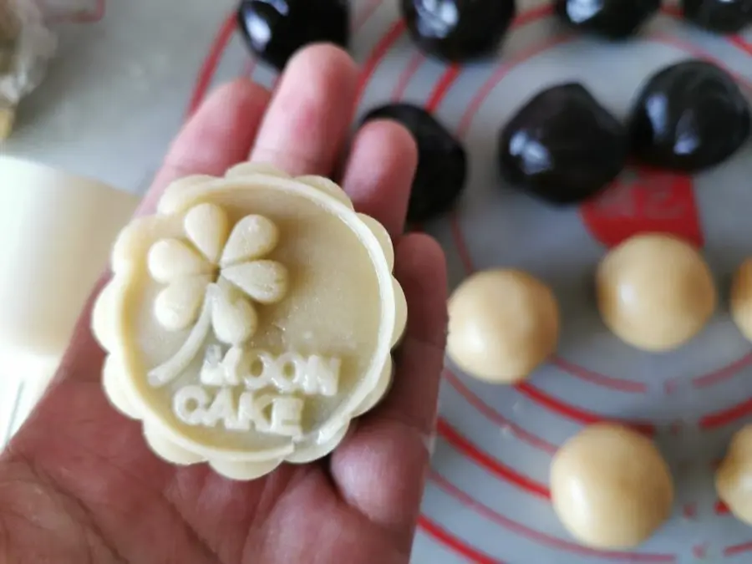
> open gripper how much for the pale dough ball at column 611, row 487? Reply in plain English.
It's about 3.1 centimetres across.
> Estimate the real-world distance between the pale dough ball at column 611, row 487 and the dark jujube paste ball at column 563, row 146. Reply in plain English.
About 8.6 centimetres.
> Hey, how wide's the dark jujube paste ball at column 563, row 146? Reply in plain English.
That'd be about 3.3 centimetres.
> I need the width of the embossed text moon cake. Reply in plain English.
Somewhere near 6.2 centimetres.
